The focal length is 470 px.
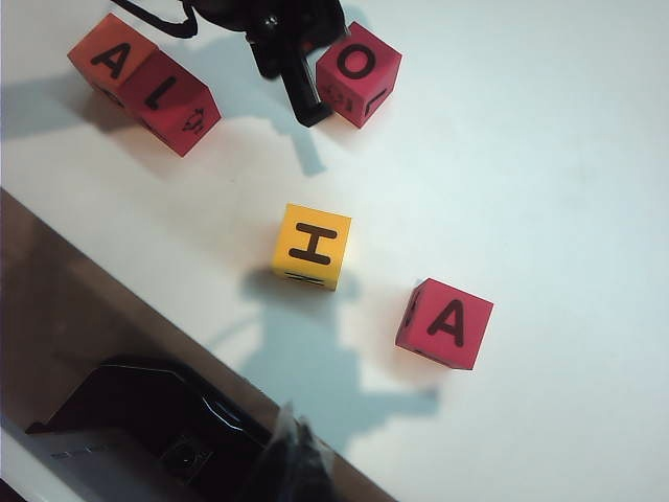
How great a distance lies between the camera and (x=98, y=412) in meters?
1.007

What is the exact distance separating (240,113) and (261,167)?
5.5 centimetres

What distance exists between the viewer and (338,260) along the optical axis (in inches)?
13.68

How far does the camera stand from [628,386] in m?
0.386

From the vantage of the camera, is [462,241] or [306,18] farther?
[462,241]

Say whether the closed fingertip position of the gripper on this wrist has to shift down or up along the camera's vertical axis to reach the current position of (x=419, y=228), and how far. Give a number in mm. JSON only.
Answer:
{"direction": "up", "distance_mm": 55}

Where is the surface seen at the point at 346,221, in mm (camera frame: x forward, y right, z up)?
(355, 5, 21)

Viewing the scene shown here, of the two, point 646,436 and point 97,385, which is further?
point 97,385

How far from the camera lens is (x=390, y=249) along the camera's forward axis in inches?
15.85

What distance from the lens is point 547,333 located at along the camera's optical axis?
1.287 ft

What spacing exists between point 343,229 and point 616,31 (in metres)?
0.344

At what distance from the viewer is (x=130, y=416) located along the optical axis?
1.015m

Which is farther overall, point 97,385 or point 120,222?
point 97,385

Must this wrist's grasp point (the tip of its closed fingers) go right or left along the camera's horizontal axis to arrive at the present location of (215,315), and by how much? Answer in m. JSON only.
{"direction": "left", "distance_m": 0.092}

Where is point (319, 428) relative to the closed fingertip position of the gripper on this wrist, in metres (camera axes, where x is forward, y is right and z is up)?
(0.273, -0.007, -0.101)

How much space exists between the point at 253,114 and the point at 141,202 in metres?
0.123

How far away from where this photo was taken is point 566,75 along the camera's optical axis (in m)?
0.446

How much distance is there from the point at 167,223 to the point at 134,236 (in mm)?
29

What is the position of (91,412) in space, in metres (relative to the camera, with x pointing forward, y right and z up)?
(1.005, -0.523, -0.343)

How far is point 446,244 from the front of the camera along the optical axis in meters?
0.406

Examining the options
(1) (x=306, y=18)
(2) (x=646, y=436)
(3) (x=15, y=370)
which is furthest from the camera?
(3) (x=15, y=370)

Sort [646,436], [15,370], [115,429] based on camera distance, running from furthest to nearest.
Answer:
[15,370]
[115,429]
[646,436]

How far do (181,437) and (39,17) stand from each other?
0.850 m

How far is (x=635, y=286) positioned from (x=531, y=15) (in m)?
0.270

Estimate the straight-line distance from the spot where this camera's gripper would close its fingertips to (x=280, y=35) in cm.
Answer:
22.5

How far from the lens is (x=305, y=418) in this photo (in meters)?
0.370

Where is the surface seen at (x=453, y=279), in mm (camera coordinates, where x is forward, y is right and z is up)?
(399, 95, -25)
